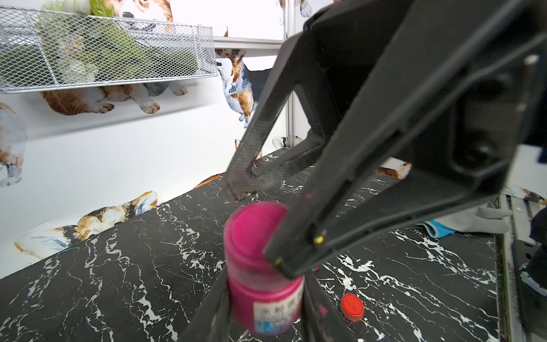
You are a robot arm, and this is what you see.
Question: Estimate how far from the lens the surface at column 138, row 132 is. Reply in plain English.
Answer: Close to 0.540 m.

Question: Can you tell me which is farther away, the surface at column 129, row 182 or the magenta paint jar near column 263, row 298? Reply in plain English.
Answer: Farther: the surface at column 129, row 182

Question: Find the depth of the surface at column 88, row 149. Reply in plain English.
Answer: About 0.473 m from the camera.

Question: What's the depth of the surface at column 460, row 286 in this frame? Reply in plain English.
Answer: 0.321 m, roughly.

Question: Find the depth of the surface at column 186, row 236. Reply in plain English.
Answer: 0.459 m or so.

